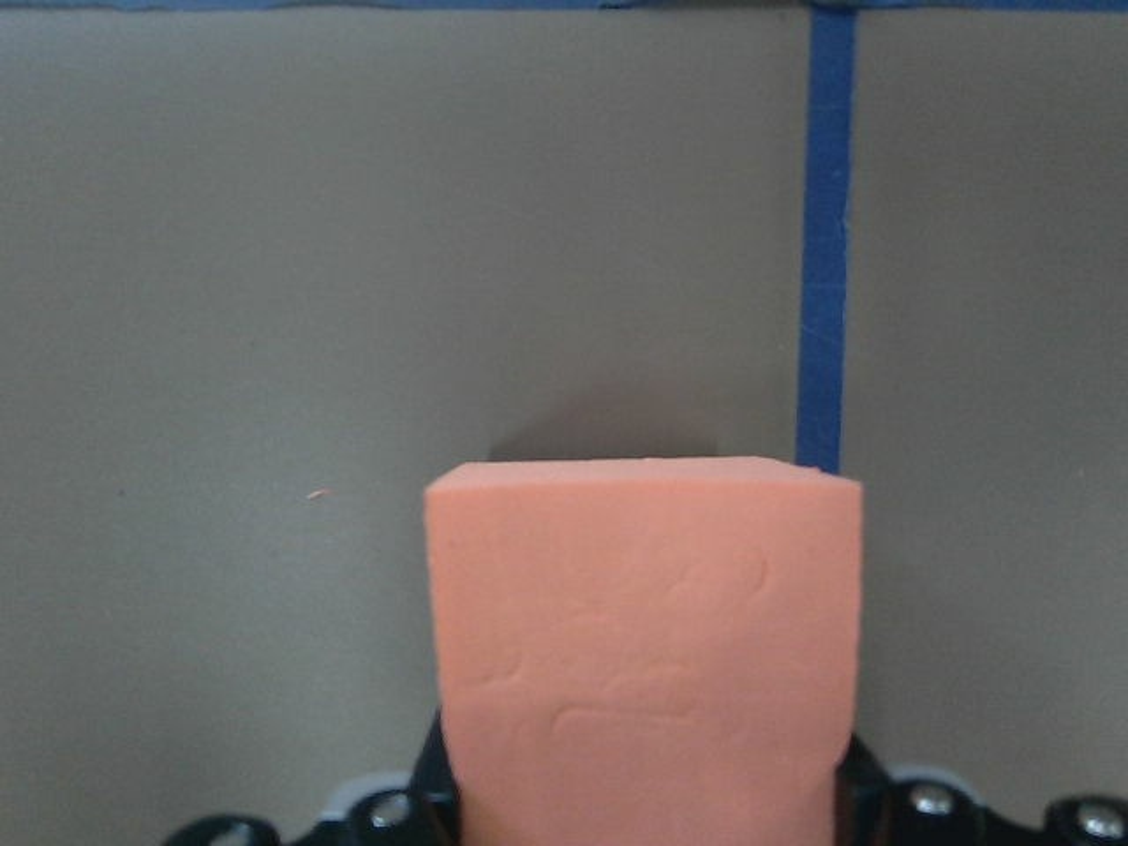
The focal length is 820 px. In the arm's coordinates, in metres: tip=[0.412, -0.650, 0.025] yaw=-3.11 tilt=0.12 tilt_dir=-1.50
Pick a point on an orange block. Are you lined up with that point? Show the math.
Orange block: at (647, 615)
Where the gripper would land: (628, 720)
Gap right in the picture ≈ 0.001 m
Gap up in the picture ≈ 0.030 m
Picture right, in the arm's axes = (cos(yaw), sin(yaw)) = (cos(-3.11), sin(-3.11)) = (-1.000, -0.032)
Picture up, in the arm's axes = (-sin(yaw), cos(yaw)) = (0.032, -1.000)
Move = gap right × picture right + gap up × picture up = 0.001 × (-1.000, -0.032) + 0.030 × (0.032, -1.000) = (0.000, -0.030) m
New position = tip + move = (0.412, -0.650) + (0.000, -0.030) = (0.412, -0.680) m
Distance to move = √(0.000² + (-0.030)²) = 0.030 m
Lined up (within 0.02 m)? 0.030 ≥ 0.02, so no
